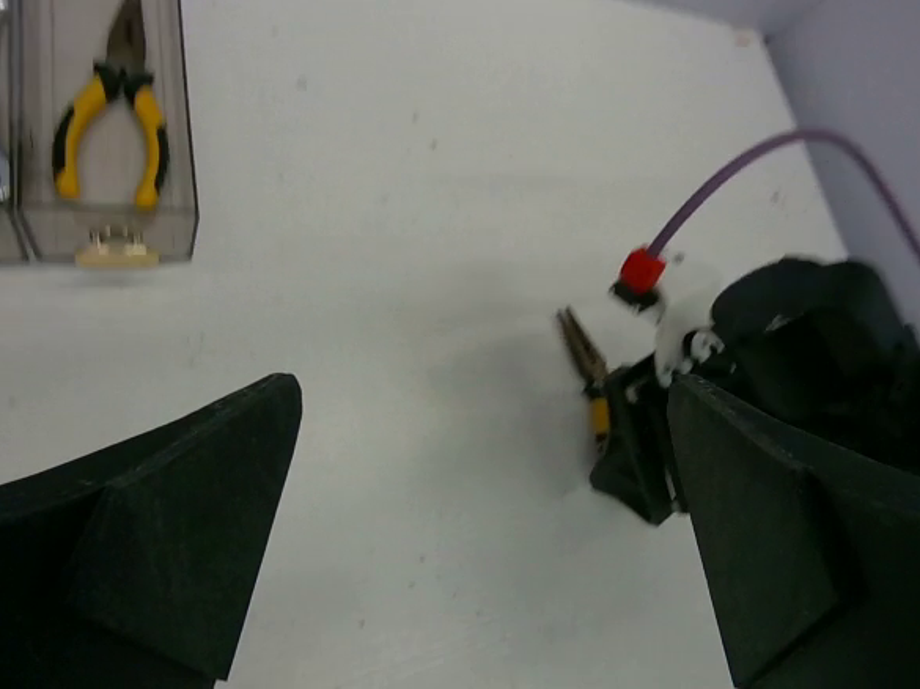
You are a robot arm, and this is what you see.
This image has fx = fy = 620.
Suppose two grippers wait at opposite side edges of the image. Which one, right or left, has the shorter reach to the yellow handle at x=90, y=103? left
Someone sharing the camera's viewpoint is told to glance toward the yellow handle. With 12 o'clock straight ahead, should they glance nearer 3 o'clock or 9 o'clock? 9 o'clock
